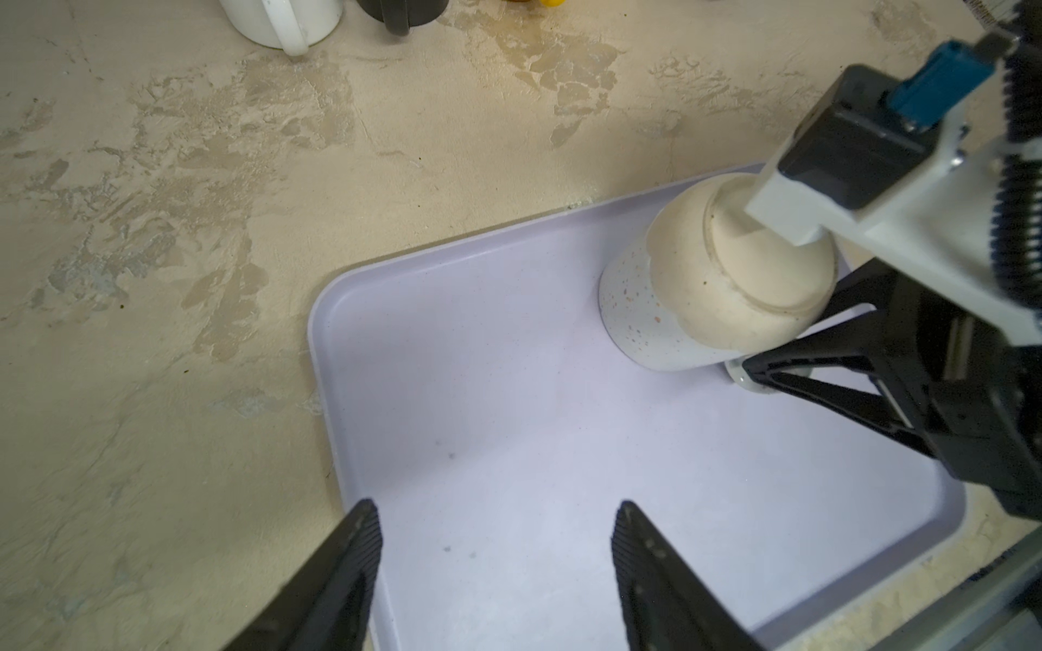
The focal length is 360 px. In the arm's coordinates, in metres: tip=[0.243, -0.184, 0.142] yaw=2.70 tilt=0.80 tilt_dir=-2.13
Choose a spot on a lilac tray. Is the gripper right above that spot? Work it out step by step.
Lilac tray: pixel (497, 426)
Where the gripper would land: (469, 481)
Offset right in the picture ~ 0.016 m
Offset up in the picture ~ 0.029 m
Picture right, in the arm's axes = (cos(yaw), sin(yaw)) = (cos(2.70), sin(2.70)) = (-0.904, 0.427)
Picture up, in the arm's axes = (-sin(yaw), cos(yaw)) = (-0.427, -0.904)
Move = offset right * picture right + offset up * picture up = 0.016 * (-0.904, 0.427) + 0.029 * (-0.427, -0.904) = (-0.027, -0.019) m
New position = tip + move = (0.243, -0.184) + (-0.027, -0.019) = (0.216, -0.203) m
Length of the move = sqrt((-0.027)**2 + (-0.019)**2) = 0.033 m
Lined up (within 0.02 m)? 0.033 >= 0.02, so no
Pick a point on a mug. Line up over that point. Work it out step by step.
Mug: pixel (287, 25)
Where the gripper would land: (469, 481)
Offset right in the picture ~ -0.119 m
Offset up in the picture ~ 0.247 m
Picture right, in the arm's axes = (cos(yaw), sin(yaw)) = (cos(2.70), sin(2.70)) = (-0.904, 0.427)
Picture up, in the arm's axes = (-sin(yaw), cos(yaw)) = (-0.427, -0.904)
Move = offset right * picture right + offset up * picture up = -0.119 * (-0.904, 0.427) + 0.247 * (-0.427, -0.904) = (0.002, -0.274) m
New position = tip + move = (0.243, -0.184) + (0.002, -0.274) = (0.245, -0.458) m
Length of the move = sqrt(0.002**2 + (-0.274)**2) = 0.274 m
Lined up before the move (within 0.02 m)? 0.274 >= 0.02, so no
